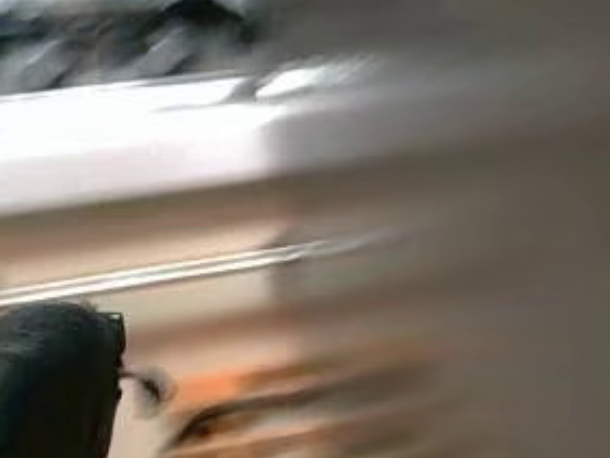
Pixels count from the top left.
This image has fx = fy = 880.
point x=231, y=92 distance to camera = 0.548 m
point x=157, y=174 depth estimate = 0.534 m
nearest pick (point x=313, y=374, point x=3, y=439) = point x=3, y=439
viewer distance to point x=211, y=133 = 0.530 m
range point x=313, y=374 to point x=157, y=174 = 0.152 m
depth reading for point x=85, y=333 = 0.091 m
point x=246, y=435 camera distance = 0.542 m
